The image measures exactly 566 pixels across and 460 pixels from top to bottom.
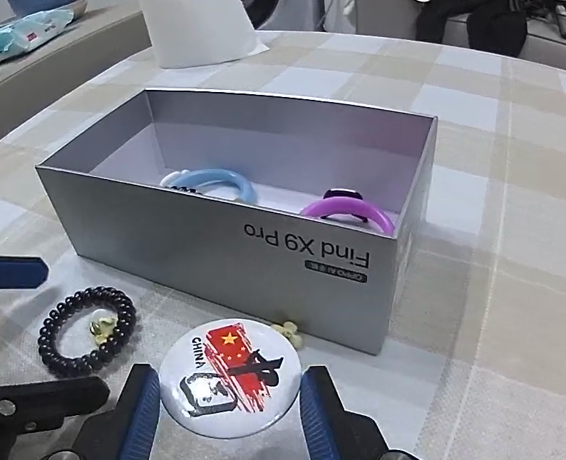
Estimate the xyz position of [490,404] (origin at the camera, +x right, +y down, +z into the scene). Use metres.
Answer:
(0.085, 0.067, 0.152)

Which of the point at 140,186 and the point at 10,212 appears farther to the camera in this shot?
the point at 10,212

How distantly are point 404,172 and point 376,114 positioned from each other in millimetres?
34

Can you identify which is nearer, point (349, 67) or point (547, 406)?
point (547, 406)

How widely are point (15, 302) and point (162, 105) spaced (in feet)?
0.50

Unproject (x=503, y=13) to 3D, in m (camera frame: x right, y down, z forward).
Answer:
(0.590, -0.571, 0.948)

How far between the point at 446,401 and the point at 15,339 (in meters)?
0.21

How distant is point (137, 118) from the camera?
0.26 metres

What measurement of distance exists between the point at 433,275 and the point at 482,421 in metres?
0.08

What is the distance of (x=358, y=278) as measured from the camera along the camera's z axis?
15.2 centimetres

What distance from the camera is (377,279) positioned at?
0.488ft

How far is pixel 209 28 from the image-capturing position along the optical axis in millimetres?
464

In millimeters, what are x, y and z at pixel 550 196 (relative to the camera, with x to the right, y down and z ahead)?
(178, -25, 252)

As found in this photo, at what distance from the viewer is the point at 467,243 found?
0.22 metres

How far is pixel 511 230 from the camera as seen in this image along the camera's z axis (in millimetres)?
229

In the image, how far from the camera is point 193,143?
0.905ft

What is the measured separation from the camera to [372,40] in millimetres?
515

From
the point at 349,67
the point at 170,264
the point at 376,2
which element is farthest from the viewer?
the point at 376,2

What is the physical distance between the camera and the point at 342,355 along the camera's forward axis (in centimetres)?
17.7

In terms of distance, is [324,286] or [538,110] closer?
[324,286]

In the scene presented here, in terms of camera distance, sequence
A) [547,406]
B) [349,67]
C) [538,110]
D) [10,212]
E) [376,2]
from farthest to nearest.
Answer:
[376,2] > [349,67] > [538,110] > [10,212] > [547,406]

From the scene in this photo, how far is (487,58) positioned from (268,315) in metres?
0.44

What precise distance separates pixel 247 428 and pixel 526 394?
0.12 meters
